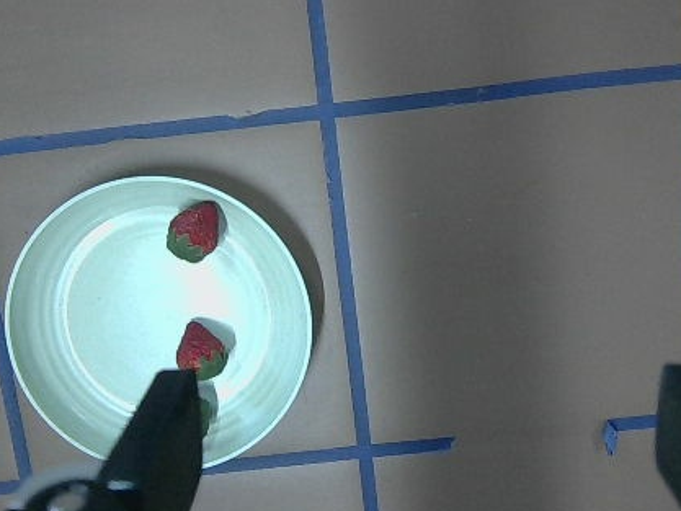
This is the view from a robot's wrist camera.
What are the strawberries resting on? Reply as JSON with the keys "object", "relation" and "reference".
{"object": "strawberries", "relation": "on", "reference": "plate"}
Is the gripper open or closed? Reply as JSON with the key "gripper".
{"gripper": "open"}
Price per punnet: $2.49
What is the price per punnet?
The price per punnet is $2.49.
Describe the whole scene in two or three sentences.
A pale green plate holding red strawberries with green leaves sits on a grey-brown surface marked with lines of blue tape. Dark gripper fingers reach in from the lower left and the right edge of the view.
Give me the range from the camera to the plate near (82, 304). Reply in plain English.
The distance from the camera to the plate near (82, 304) is 515 mm.
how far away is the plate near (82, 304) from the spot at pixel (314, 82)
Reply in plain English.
The Euclidean distance from the spot at pixel (314, 82) to the plate near (82, 304) measures 212 mm.
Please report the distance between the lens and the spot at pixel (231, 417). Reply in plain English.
Measured from the camera, the spot at pixel (231, 417) is 525 mm away.
